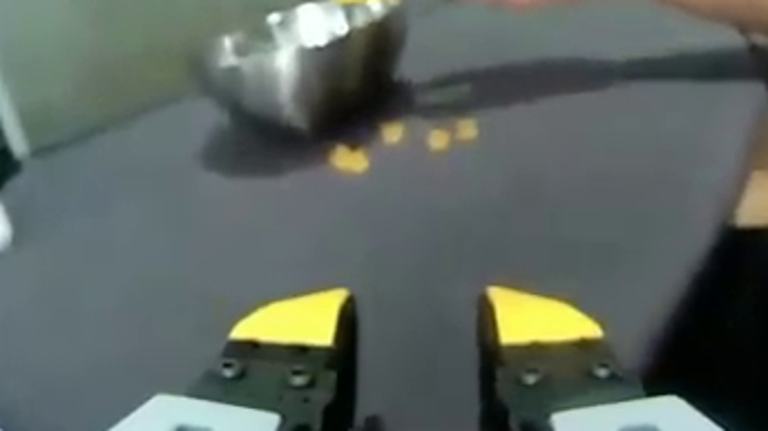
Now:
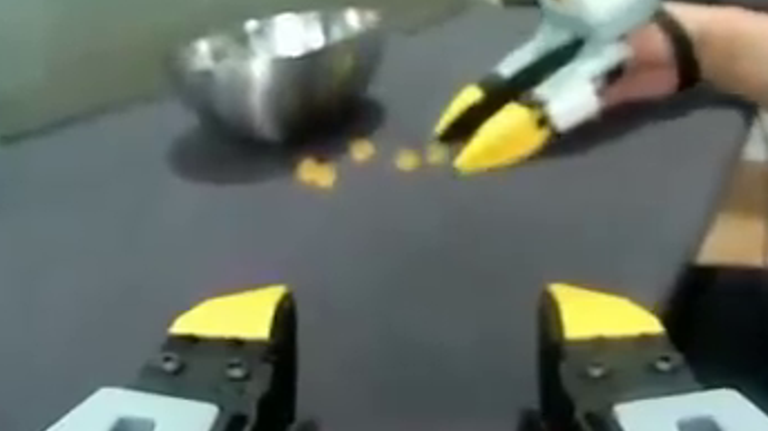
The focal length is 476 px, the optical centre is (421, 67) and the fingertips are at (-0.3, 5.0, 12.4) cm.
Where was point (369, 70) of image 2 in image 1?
[394, 52]
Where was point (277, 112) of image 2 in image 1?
[306, 102]
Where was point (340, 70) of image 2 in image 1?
[366, 54]
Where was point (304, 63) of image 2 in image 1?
[330, 51]
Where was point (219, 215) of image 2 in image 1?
[257, 211]
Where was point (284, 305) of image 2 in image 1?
[346, 309]
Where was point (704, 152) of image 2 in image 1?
[732, 115]
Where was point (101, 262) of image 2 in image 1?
[144, 268]
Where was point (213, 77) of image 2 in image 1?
[239, 72]
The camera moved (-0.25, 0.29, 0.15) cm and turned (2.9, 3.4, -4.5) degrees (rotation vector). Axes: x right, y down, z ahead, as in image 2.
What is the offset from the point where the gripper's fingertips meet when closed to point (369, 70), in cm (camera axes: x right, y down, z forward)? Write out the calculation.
Same point in image 1: (394, 52)
Lens distortion: small
Without the rotation = (394, 52) rotated by (-2.9, -3.4, 4.5) degrees = (366, 73)
Shift in x = 366 - 369 = -3 px, too small to triangulate
Depth: about 38.2 cm
Right of the camera = (x - centre x) * depth / focal length = (369 - 421) * 38.2 / 476 = -4.2 cm
Down from the camera = (y - centre y) * depth / focal length = (70 - 67) * 38.2 / 476 = 0.2 cm
Offset = (right, down, depth) - fingertips = (-4.2, 0.2, 38.2) - (-0.3, 5.0, 12.4) = (-3.9, -4.8, 25.8) cm
Is that point where the fingertips would close? no
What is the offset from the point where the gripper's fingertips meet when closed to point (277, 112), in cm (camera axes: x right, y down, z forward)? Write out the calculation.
Same point in image 1: (306, 102)
Lens distortion: small
Without the rotation = (306, 102) rotated by (-2.9, -3.4, 4.5) degrees = (272, 117)
Shift in x = 272 - 277 = -5 px, too small to triangulate
Depth: about 33.7 cm
Right of the camera: about -10.5 cm
Down from the camera: about 3.3 cm
Offset = (right, down, depth) - fingertips = (-10.5, 3.3, 33.7) - (-0.3, 5.0, 12.4) = (-10.2, -1.7, 21.3) cm
Is that point where the fingertips would close? no
